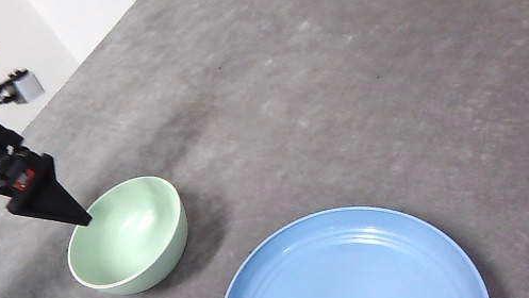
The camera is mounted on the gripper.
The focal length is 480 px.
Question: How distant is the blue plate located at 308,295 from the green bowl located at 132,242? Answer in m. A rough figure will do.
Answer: Close to 0.23 meters.

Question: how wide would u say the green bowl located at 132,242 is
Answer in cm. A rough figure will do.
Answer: Best guess: 13 centimeters.

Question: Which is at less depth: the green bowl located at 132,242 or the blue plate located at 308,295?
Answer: Looks like the blue plate.

